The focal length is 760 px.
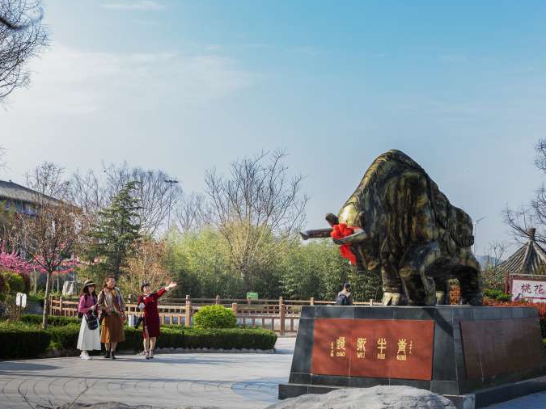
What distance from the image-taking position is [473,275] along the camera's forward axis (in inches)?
429

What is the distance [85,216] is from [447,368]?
26.5 m

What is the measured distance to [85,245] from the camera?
33794mm

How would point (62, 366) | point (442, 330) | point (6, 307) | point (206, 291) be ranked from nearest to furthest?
point (442, 330) → point (62, 366) → point (6, 307) → point (206, 291)

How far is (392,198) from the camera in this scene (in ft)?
32.0

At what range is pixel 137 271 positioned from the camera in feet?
109

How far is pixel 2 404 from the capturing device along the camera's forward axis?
8.66 metres

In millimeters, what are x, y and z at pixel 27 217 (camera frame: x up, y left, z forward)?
(-599, 11526, 35874)

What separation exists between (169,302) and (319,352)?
21.8m

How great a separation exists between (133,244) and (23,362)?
20.6 m

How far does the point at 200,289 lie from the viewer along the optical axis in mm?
35415

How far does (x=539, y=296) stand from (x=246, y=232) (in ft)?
64.7

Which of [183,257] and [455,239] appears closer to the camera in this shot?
[455,239]

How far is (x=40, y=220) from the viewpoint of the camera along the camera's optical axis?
2497 cm

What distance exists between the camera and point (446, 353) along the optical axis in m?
8.75

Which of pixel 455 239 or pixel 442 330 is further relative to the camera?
pixel 455 239

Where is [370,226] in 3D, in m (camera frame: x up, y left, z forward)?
(-0.28, -1.21, 9.46)

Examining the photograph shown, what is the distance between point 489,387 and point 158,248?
26.9m

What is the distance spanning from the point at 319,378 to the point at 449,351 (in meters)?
1.65

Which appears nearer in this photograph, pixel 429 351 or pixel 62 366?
pixel 429 351

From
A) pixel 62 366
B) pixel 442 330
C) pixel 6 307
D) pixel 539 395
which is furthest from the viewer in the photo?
pixel 6 307

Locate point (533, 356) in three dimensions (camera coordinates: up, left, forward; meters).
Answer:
(-2.26, -3.86, 11.18)

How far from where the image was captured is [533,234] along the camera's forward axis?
79.8 feet
